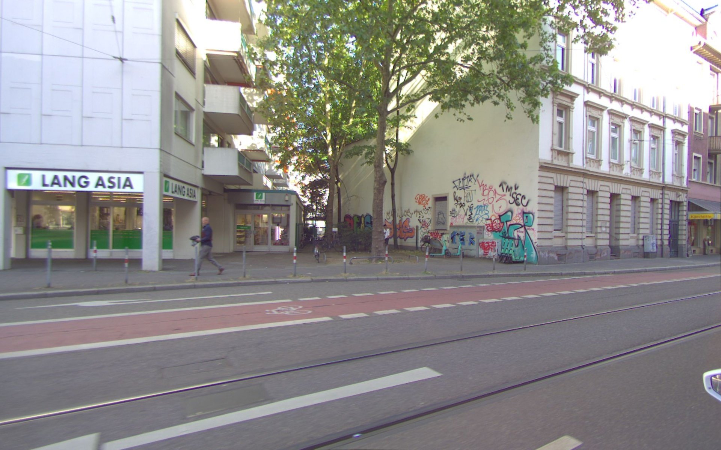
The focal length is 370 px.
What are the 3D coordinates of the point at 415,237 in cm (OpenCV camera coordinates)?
(335, 63, 2381)

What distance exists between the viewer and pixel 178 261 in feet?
48.5

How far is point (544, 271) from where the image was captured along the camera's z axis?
14.4 m

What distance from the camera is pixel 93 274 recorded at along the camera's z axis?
1091 centimetres

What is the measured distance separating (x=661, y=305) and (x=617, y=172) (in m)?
15.8

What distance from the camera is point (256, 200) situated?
2085cm

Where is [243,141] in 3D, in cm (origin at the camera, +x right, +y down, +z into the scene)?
(-805, -555, 2481)

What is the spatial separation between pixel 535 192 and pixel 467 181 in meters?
4.04

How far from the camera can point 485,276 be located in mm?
12813

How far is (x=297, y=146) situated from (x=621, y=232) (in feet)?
75.6

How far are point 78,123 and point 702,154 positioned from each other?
37086mm

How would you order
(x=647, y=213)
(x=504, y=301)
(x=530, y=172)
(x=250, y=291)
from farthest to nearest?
(x=647, y=213)
(x=530, y=172)
(x=250, y=291)
(x=504, y=301)

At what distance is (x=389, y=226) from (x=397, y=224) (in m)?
0.89

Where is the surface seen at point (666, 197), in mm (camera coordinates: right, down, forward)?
(19537, -1887, 23798)

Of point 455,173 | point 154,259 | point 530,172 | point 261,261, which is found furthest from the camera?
point 455,173

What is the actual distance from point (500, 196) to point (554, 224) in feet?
9.17

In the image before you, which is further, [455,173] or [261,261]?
[455,173]

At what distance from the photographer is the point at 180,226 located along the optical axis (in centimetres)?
1646

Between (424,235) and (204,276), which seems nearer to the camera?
(204,276)

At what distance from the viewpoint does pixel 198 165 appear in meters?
16.7

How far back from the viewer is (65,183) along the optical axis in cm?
1201

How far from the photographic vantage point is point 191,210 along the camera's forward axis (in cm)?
1649

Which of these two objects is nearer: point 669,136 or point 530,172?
point 530,172
